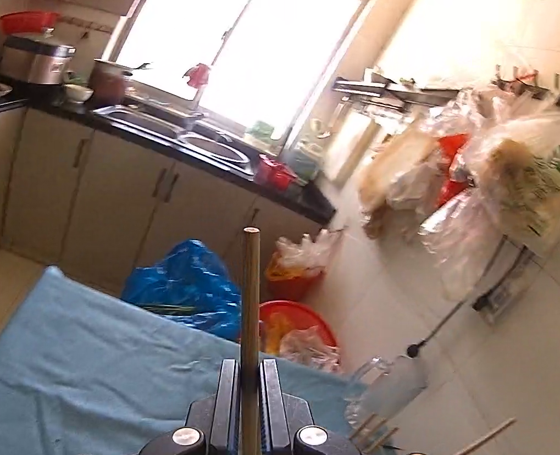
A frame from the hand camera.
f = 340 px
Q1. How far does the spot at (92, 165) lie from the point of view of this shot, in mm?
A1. Roughly 1219mm.

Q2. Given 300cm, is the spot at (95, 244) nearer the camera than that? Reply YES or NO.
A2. YES

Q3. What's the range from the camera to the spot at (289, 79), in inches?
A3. Around 70.8in.

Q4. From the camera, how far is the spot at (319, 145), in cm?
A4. 176.9cm from the camera.

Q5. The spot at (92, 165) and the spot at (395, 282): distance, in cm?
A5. ~121.0cm

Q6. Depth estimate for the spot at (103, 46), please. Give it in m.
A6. 1.449m or so.

